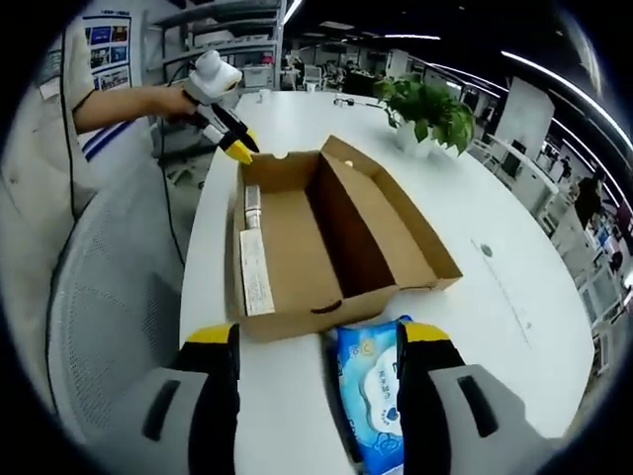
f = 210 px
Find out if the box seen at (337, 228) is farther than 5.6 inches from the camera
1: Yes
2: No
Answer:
1
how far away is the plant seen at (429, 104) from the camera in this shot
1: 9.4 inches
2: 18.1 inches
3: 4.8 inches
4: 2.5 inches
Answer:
2
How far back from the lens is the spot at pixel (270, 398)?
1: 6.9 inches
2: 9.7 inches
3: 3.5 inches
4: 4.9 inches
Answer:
1
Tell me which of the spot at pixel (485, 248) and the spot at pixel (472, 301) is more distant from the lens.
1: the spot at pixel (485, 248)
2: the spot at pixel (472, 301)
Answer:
1
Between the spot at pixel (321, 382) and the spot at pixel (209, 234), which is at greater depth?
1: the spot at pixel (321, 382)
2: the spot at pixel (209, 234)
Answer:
2
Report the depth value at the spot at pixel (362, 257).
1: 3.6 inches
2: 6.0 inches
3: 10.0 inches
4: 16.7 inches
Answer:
3
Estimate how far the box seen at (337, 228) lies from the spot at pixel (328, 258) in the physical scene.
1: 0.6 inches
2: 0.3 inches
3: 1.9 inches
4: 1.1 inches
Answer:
3
